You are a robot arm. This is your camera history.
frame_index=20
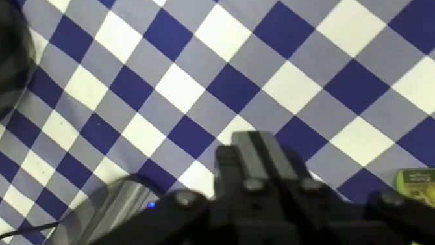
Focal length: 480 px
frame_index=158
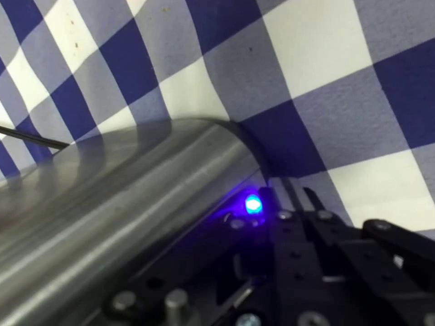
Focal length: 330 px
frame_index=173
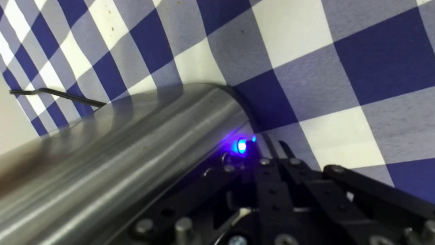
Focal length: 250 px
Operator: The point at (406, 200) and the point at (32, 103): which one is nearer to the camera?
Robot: Closer: the point at (406, 200)
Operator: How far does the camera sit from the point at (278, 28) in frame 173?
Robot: Close to 17.2 cm.
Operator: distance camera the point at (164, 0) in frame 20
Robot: Its depth is about 47.9 cm.
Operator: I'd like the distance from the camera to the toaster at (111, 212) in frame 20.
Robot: About 55.5 cm from the camera.
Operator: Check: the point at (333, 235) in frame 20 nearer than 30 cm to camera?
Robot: yes
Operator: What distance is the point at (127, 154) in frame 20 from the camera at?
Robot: That's 58.8 cm.
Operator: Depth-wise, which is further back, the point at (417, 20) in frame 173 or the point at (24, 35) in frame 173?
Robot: The point at (24, 35) in frame 173, I'd say.
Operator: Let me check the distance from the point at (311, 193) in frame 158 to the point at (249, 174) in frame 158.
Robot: Around 4.0 cm.
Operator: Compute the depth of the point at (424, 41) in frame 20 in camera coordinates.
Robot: Roughly 43.9 cm.
